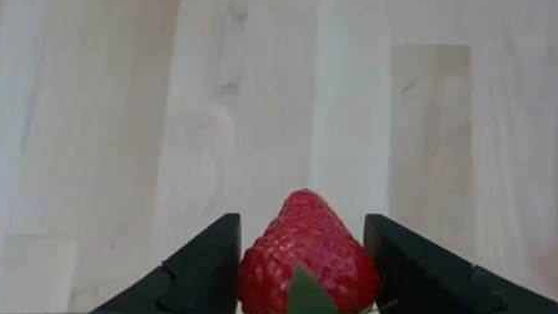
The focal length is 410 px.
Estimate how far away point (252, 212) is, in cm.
24.5
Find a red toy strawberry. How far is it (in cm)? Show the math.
Pixel: (308, 287)
Endpoints: (241, 262), (369, 305)
Span in pixels = √((369 - 241)² + (305 - 262)²) = 135 px
Real span ≈ 3.0 cm
Distance from the camera = focal length · real span / span in pixels = 410 · 3.0 / 135 = 9.1 cm
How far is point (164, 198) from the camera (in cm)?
25.3
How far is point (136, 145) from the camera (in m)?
0.262
